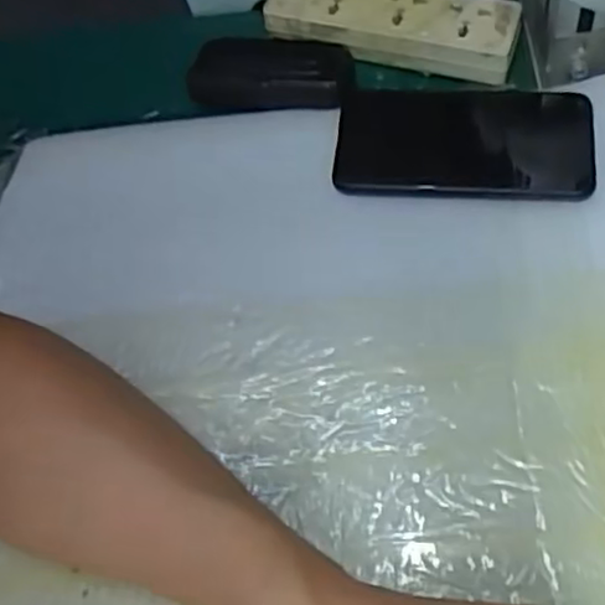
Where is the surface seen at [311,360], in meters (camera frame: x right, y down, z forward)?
(0.006, 0.031, 0.436)

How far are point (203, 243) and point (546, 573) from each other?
0.872ft

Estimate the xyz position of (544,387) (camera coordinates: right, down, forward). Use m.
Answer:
(0.127, 0.045, 0.403)

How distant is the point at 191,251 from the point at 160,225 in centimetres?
2.8

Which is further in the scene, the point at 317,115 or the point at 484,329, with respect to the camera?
the point at 317,115

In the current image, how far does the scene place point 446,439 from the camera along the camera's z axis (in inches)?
15.88

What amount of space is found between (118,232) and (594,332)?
0.291 m

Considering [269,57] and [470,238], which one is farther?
[269,57]

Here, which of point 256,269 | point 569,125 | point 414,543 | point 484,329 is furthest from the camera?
point 569,125

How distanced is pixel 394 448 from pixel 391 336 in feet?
0.207

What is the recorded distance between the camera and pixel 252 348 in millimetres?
446

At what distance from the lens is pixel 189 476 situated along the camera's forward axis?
0.358 metres

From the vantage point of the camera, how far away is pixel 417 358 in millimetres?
427

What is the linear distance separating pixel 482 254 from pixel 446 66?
144mm

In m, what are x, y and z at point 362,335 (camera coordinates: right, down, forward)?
(0.034, 0.018, 0.439)

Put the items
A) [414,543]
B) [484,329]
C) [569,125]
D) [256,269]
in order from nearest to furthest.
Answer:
1. [414,543]
2. [484,329]
3. [256,269]
4. [569,125]

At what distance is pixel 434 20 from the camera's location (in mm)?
505

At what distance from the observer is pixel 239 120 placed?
1.698 feet

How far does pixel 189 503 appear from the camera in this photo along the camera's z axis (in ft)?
1.142

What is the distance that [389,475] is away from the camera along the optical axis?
0.401 m

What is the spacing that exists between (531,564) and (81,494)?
0.683 feet

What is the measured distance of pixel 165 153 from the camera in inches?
20.29

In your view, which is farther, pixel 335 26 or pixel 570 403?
pixel 335 26
